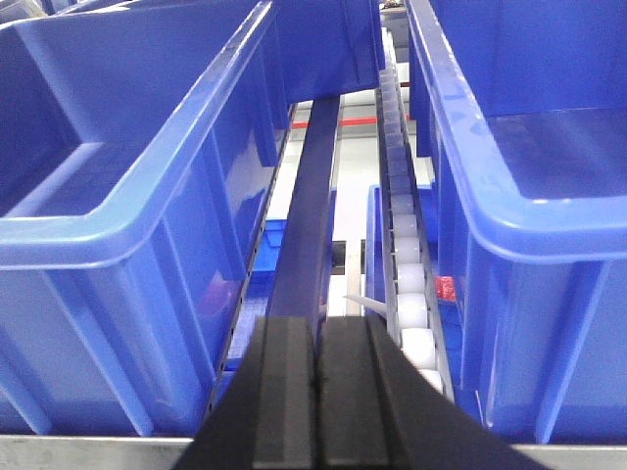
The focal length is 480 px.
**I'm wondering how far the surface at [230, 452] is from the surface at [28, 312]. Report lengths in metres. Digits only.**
0.209

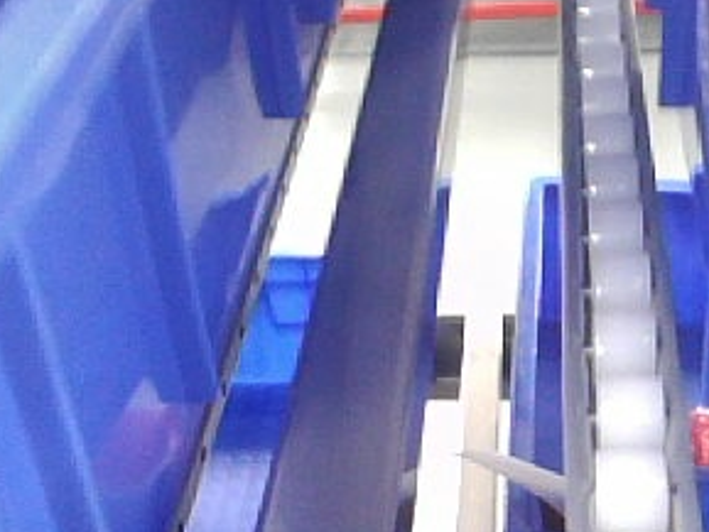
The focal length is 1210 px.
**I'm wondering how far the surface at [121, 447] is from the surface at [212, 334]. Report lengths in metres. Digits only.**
0.110

